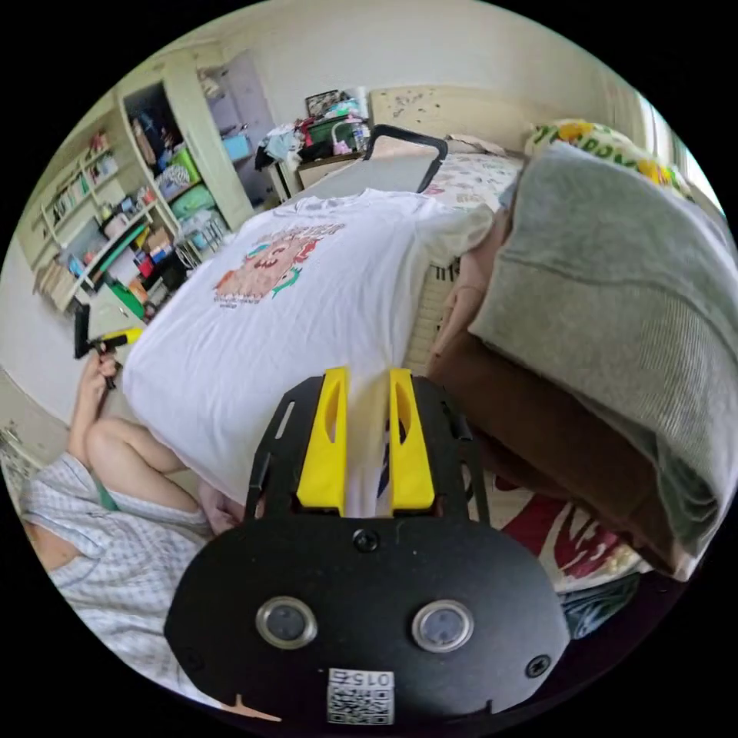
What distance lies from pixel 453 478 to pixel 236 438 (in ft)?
0.646

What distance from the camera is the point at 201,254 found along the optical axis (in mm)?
1616

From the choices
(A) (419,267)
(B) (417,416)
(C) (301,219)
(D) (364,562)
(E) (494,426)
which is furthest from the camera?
(C) (301,219)

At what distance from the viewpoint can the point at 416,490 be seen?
61 millimetres

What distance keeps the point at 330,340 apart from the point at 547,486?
0.228m

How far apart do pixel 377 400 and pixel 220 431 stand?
0.164 m

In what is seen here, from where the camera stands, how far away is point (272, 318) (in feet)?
0.838

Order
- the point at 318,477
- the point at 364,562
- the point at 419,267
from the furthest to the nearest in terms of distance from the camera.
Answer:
the point at 419,267, the point at 318,477, the point at 364,562

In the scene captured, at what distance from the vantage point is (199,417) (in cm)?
19.9

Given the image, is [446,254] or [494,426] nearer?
[494,426]

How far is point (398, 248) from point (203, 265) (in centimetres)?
54.2

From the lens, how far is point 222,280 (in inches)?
14.02

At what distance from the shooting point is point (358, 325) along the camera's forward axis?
0.224 meters

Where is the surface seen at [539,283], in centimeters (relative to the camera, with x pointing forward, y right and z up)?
(10.9, 11.0, 6.0)

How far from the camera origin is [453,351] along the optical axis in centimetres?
16.4

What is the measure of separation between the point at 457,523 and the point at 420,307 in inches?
8.97

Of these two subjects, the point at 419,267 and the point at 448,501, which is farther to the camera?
the point at 419,267

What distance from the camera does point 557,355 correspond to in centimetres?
9.5

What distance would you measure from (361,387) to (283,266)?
27.3cm

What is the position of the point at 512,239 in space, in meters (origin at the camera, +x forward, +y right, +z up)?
(0.127, 0.109, 0.104)

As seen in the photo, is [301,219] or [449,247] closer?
[449,247]

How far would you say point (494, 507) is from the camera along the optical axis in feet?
0.431

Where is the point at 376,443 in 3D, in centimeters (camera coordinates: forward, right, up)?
(17.2, 0.4, -5.7)
